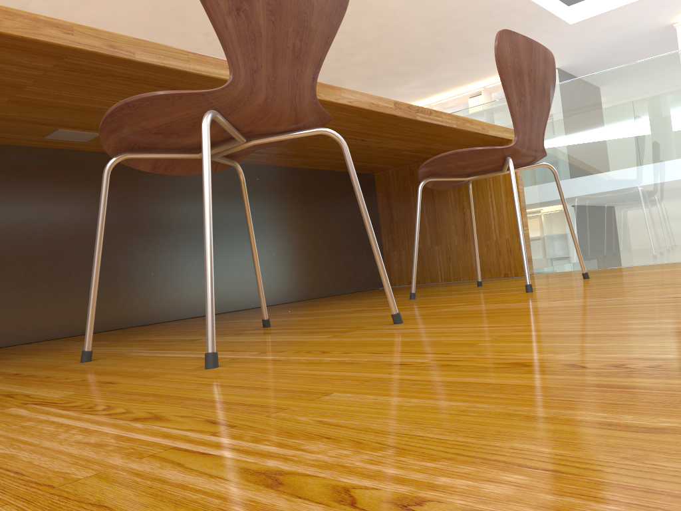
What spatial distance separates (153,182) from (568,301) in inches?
55.2

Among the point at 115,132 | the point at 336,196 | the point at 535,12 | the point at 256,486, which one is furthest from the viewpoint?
the point at 535,12

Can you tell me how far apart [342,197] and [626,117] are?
3.94ft

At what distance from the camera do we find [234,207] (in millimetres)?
2223

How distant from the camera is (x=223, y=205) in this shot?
2.19 meters

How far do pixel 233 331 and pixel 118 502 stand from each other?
991 millimetres

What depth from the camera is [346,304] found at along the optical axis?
1844 millimetres

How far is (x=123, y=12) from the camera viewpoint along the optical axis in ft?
19.9

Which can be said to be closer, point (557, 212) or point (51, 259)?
point (51, 259)

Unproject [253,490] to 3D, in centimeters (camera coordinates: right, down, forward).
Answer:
(-4, 12, 30)

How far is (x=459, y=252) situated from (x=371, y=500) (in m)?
2.38

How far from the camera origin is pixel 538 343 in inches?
26.2

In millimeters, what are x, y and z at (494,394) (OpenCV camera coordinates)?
(117, 106, 450)

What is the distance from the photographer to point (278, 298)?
2.34 m

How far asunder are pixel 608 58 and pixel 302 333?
904 centimetres

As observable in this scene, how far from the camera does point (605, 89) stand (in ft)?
7.53

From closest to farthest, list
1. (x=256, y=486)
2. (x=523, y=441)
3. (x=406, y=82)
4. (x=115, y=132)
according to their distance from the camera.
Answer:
(x=256, y=486) → (x=523, y=441) → (x=115, y=132) → (x=406, y=82)

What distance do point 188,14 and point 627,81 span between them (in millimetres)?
5202

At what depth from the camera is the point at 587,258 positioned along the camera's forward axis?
7.75 ft

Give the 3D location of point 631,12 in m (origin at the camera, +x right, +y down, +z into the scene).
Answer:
(3.42, -2.86, 6.94)

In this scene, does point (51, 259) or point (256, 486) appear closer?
point (256, 486)

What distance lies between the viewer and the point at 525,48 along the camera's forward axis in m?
1.61

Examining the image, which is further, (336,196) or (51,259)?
(336,196)
